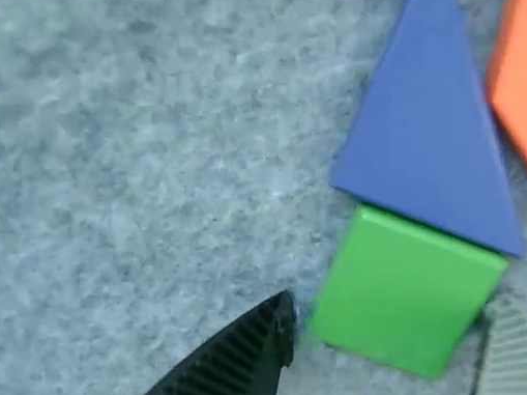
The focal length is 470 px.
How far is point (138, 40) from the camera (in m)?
0.09
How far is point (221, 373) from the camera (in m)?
0.09
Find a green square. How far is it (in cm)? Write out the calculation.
Position in the image: (403, 287)
Edge pixels: (330, 266), (472, 321)
Span in pixels = sqrt((472 - 330)^2 + (321 - 266)^2) = 152 px
Actual span: about 3.3 cm
Depth = focal length * actual span / span in pixels = 470 * 3.3 / 152 = 10.2 cm
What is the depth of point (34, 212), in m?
0.11
